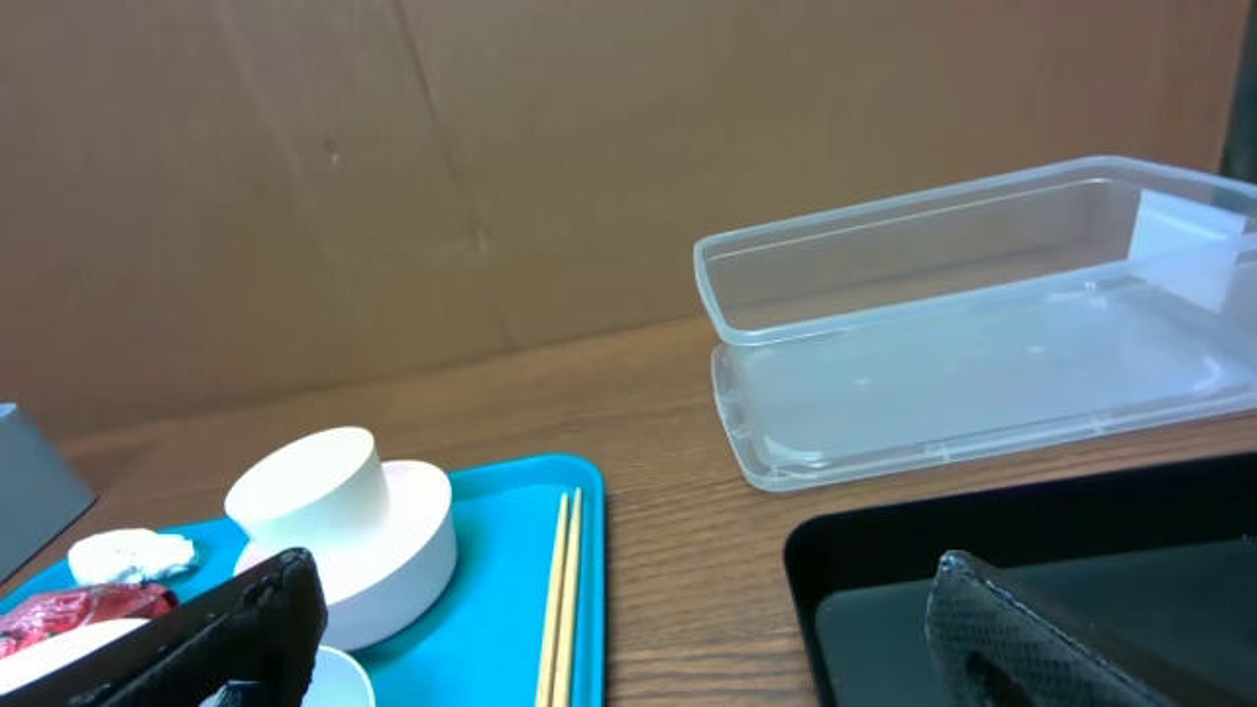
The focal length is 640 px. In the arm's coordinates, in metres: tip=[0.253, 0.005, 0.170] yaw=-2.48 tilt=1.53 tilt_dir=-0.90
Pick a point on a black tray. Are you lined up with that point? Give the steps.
Black tray: at (1175, 503)
Spot straight below the gripper: below the picture
Gap right in the picture ≈ 0.213 m
Gap up in the picture ≈ 0.152 m
Picture right, in the arm's axes = (cos(yaw), sin(yaw)) = (cos(-2.48), sin(-2.48)) = (-0.789, -0.614)
Picture up, in the arm's axes = (-sin(yaw), cos(yaw)) = (0.614, -0.789)
Move = gap right · picture right + gap up · picture up = 0.213 · (-0.789, -0.614) + 0.152 · (0.614, -0.789) = (-0.075, -0.251) m
Goal = tip + move = (0.253, 0.005) + (-0.075, -0.251) = (0.178, -0.246) m
Distance to move = √((-0.075)² + (-0.251)²) = 0.262 m
Lined up (within 0.02 m)? 0.262 ≥ 0.02, so no
